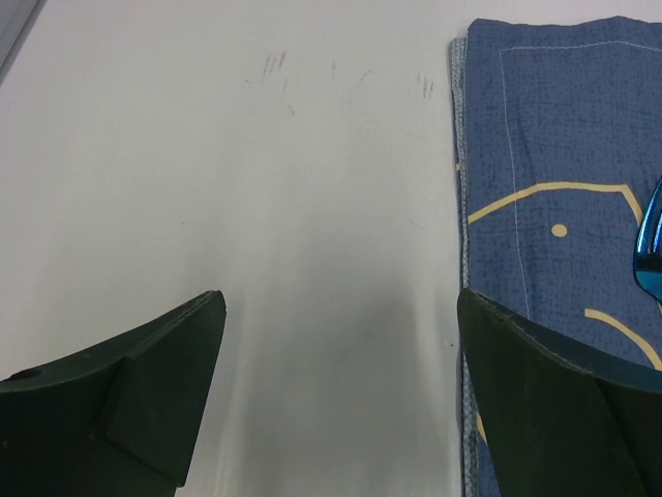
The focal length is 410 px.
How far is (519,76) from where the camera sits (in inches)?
9.04

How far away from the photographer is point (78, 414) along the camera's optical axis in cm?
6.9

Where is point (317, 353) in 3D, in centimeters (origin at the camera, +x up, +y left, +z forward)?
(-4.6, 0.8, 17.8)

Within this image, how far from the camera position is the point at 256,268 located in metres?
0.193

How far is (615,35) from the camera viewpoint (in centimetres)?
22.8

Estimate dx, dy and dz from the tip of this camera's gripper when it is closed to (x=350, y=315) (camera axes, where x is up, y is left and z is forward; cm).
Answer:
(-1.1, -0.5, 3.4)

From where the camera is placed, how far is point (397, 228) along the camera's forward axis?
0.655ft

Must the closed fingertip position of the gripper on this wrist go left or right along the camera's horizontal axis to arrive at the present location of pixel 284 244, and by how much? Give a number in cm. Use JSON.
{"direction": "left", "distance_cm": 2.6}

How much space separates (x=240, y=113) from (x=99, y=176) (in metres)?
0.083

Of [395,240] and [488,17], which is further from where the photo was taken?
[488,17]

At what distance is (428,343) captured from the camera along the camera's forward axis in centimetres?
17.8

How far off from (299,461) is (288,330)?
0.174 feet

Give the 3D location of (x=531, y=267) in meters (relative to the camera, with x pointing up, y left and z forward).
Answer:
(-0.009, -0.091, 0.188)

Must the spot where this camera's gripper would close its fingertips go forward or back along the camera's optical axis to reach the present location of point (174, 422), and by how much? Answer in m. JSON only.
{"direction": "back", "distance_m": 0.042}

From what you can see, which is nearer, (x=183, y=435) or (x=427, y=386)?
(x=183, y=435)

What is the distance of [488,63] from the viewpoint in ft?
0.766

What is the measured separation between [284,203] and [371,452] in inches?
4.78

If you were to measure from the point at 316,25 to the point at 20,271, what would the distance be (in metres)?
0.218

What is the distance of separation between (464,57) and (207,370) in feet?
0.727

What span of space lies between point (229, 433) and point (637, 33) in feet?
0.983

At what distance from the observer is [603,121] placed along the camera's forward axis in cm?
21.7

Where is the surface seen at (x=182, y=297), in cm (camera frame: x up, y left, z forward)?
(-2.3, 7.2, 18.8)

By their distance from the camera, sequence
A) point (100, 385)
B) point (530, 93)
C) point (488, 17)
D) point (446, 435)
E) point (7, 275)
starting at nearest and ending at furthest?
point (100, 385), point (446, 435), point (7, 275), point (530, 93), point (488, 17)

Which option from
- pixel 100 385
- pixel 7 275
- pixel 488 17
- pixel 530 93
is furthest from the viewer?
pixel 488 17

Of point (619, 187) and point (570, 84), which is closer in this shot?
point (619, 187)

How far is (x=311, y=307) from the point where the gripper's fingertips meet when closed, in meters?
0.039

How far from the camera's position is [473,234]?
195mm
